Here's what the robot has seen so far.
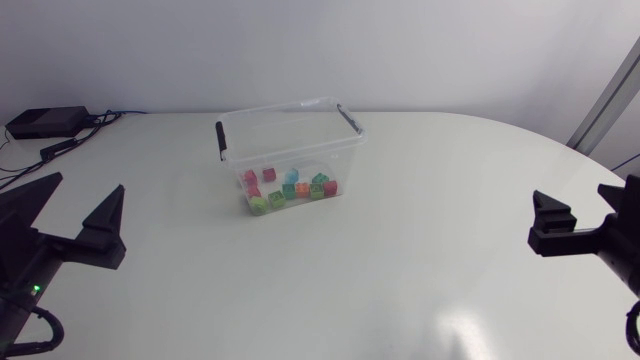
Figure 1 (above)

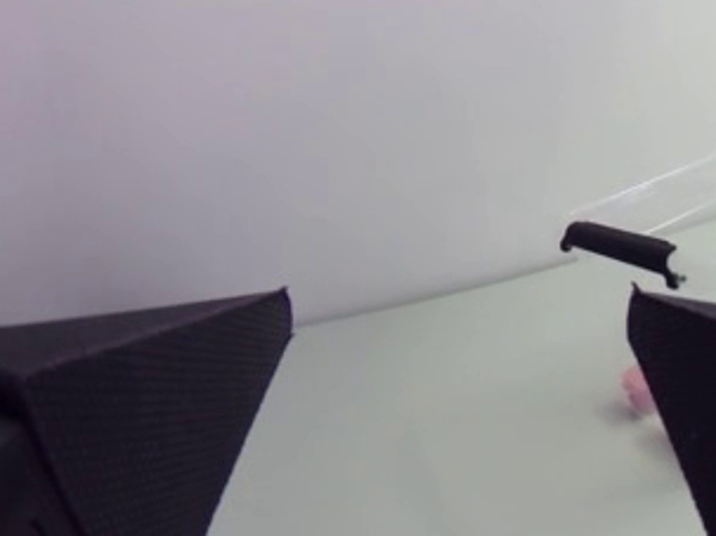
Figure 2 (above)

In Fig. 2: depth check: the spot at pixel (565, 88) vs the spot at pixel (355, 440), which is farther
The spot at pixel (565, 88)
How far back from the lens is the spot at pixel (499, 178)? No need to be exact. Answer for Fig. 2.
749 millimetres
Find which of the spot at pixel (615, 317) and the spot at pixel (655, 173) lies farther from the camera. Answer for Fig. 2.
The spot at pixel (655, 173)
